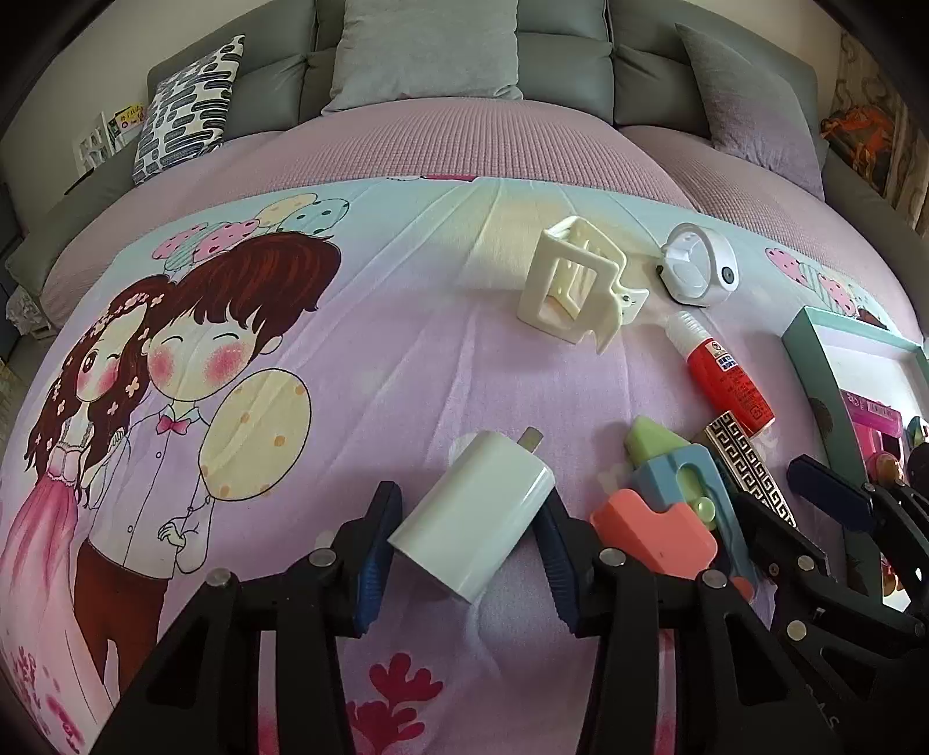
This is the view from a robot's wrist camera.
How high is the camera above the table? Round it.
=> 5in
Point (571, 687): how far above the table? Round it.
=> 0in
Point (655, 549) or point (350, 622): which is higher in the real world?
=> point (350, 622)
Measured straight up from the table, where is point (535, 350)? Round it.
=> 0in
